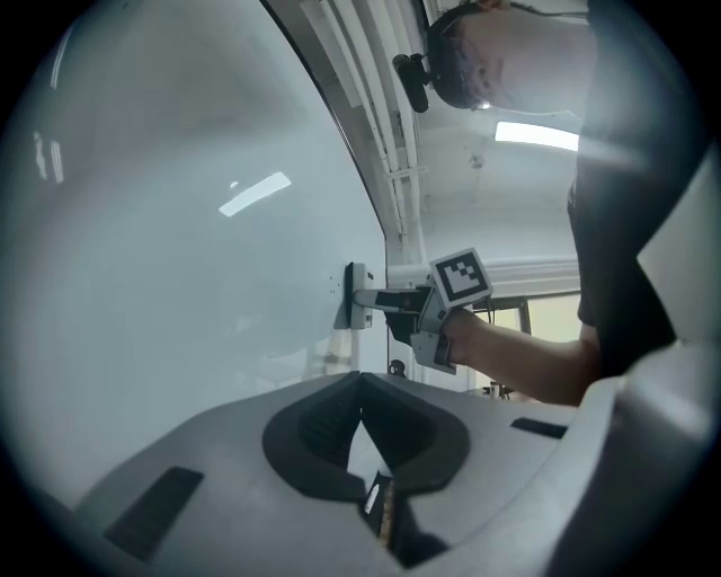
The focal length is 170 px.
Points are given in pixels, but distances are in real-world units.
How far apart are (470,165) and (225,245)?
224.1 centimetres

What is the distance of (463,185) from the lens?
2.00 meters

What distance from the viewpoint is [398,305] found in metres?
0.24

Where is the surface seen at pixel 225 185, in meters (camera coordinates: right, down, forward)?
(-0.097, -0.074, 0.092)

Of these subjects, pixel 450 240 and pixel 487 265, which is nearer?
pixel 487 265

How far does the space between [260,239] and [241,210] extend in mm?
28

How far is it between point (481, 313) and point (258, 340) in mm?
2568

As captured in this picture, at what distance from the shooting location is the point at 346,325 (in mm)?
277

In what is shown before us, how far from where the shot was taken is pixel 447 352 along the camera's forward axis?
21.3 centimetres

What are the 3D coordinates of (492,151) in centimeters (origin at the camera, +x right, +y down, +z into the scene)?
(161.7, -169.6, 143.8)

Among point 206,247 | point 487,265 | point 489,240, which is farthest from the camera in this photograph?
point 489,240

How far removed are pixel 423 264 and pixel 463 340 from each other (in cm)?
173.3

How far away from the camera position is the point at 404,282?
6.579 ft

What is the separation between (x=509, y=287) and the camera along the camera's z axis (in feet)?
6.46

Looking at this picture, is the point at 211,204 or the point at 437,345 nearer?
the point at 211,204

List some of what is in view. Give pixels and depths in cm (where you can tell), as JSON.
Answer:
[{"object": "eraser", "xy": [355, 296], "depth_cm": 26.8}, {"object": "whiteboard", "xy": [170, 225]}]

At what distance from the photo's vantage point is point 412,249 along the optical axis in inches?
85.68

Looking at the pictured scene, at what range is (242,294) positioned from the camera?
108mm
